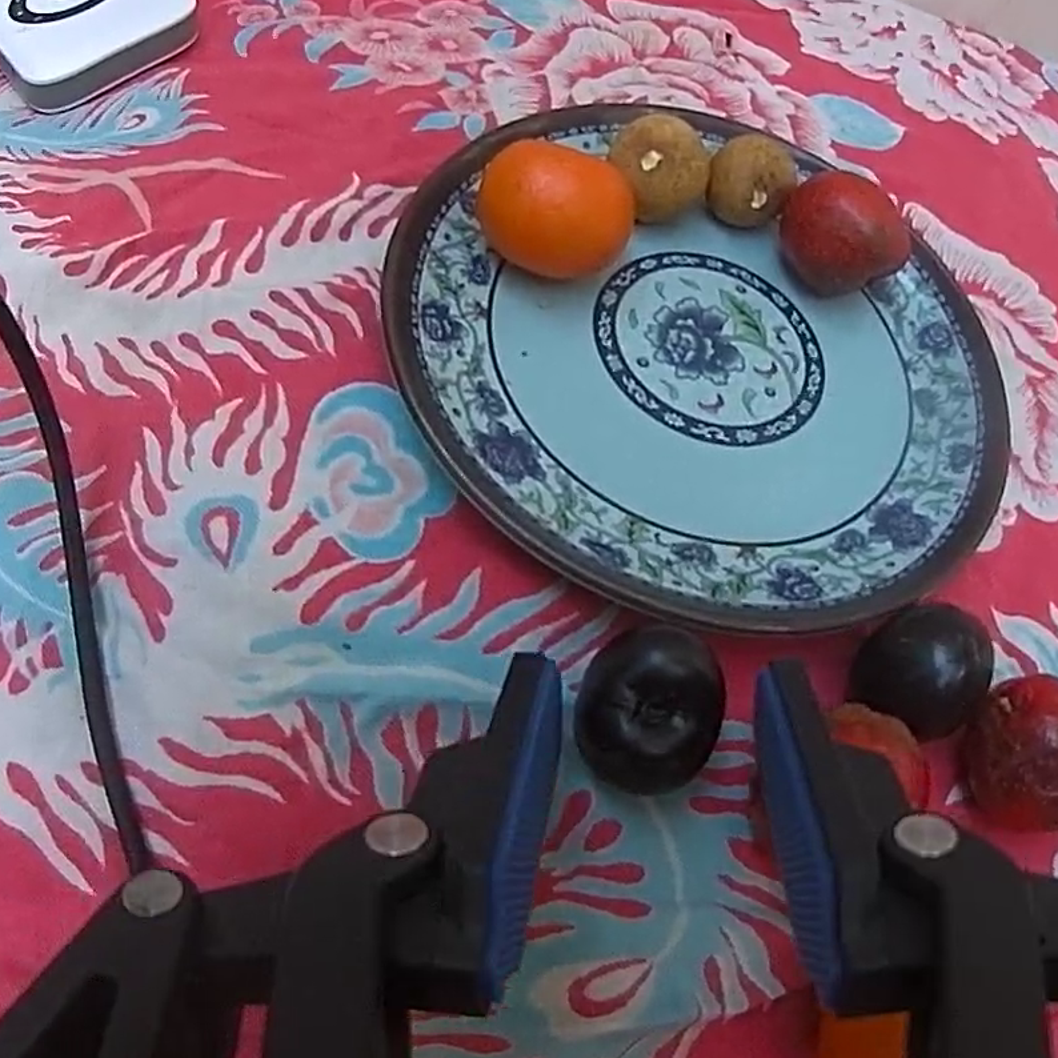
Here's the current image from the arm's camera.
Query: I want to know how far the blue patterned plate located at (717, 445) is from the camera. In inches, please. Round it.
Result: 7 inches
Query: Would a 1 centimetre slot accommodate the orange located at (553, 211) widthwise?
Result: no
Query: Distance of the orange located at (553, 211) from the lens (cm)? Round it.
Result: 16 centimetres
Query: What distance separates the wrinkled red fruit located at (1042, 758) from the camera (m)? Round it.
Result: 0.13 metres
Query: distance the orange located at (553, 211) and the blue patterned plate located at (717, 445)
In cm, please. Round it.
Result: 6 centimetres
